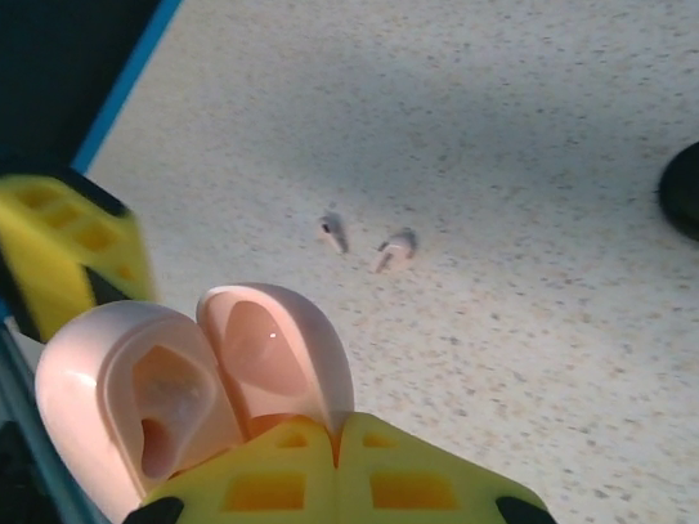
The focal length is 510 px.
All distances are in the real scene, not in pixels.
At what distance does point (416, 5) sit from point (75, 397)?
38.8 cm

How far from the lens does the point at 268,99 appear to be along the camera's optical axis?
1.470 ft

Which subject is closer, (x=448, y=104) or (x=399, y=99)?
(x=448, y=104)

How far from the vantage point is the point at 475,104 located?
32.4 centimetres

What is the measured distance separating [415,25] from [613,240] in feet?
0.728

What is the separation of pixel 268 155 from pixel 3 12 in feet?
1.329

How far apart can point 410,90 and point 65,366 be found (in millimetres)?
328

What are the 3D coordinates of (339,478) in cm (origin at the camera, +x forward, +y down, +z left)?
(6.8, 2.9, 0.1)

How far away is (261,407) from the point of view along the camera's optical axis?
0.090 meters

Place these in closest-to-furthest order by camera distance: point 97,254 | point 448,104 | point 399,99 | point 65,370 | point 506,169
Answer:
point 65,370 < point 97,254 < point 506,169 < point 448,104 < point 399,99

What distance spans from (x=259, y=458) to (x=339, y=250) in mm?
273

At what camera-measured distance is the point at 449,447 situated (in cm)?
26.6

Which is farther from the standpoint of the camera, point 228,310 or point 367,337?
point 367,337

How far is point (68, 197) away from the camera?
0.467ft

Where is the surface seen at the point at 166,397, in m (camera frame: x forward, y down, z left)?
(0.080, 0.022, 0.029)

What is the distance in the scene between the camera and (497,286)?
279 mm

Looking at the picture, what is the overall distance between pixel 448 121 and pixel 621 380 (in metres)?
0.186

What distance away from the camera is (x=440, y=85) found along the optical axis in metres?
0.344

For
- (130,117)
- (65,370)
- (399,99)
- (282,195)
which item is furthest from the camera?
(130,117)

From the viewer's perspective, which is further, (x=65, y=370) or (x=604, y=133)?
(x=604, y=133)

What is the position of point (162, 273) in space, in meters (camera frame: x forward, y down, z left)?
(0.454, 0.011, 0.171)

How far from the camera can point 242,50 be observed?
49.7 cm

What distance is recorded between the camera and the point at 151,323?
0.247 ft
